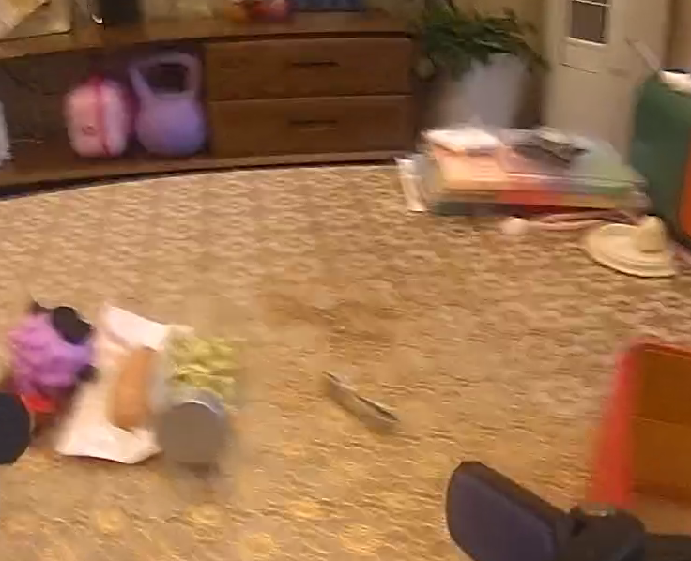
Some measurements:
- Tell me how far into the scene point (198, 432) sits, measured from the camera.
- Approx. 348 mm.
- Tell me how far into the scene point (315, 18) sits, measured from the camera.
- Approx. 1756 mm.
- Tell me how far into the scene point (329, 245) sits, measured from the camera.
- Approx. 601 mm.
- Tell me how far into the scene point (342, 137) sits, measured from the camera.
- Approx. 1724 mm.
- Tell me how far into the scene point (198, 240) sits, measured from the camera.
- Approx. 603 mm.
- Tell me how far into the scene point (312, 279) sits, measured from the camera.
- Approx. 547 mm.
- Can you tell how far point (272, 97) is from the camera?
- Approx. 1658 mm.
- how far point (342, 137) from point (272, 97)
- Approx. 200 mm.
